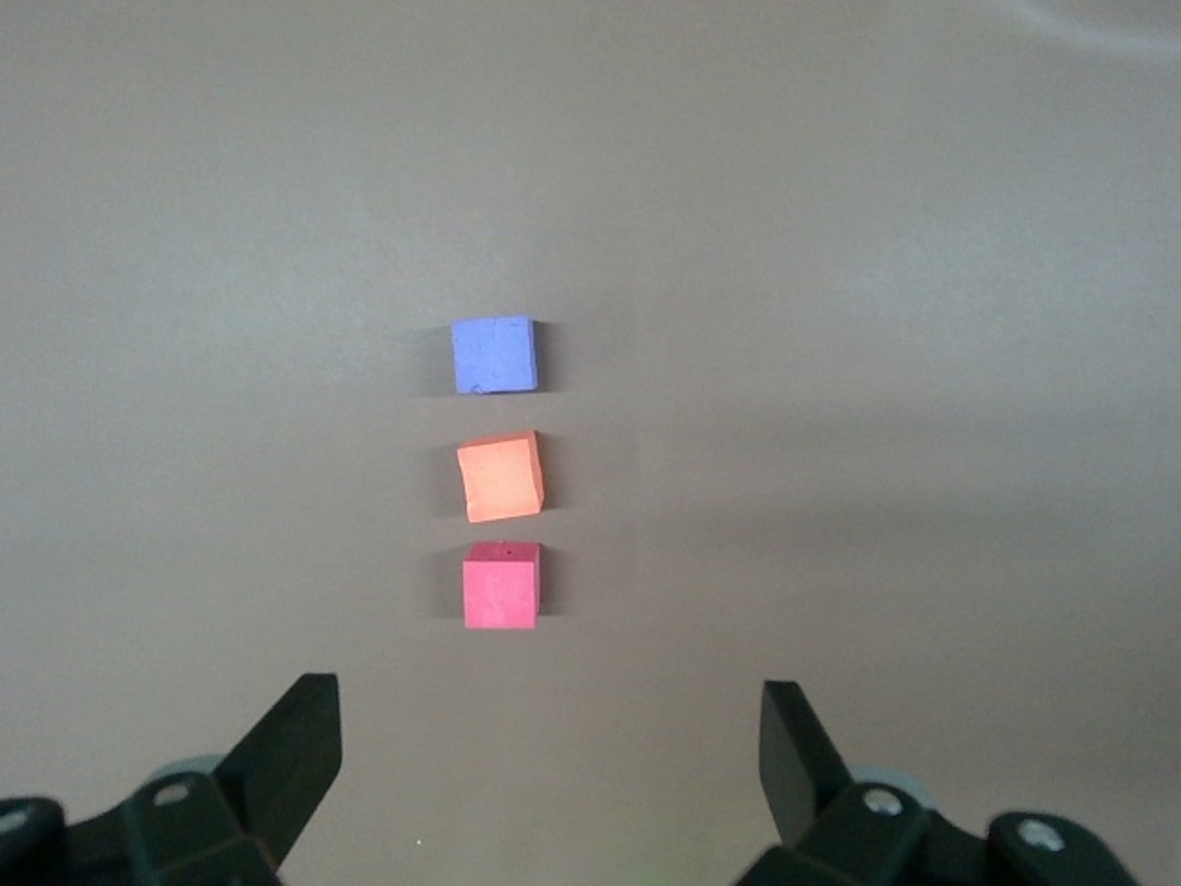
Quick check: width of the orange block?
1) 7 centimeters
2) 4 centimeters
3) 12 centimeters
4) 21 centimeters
1
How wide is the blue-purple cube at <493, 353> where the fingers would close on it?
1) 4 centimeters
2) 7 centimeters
2
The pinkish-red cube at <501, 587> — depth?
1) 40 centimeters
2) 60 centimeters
2
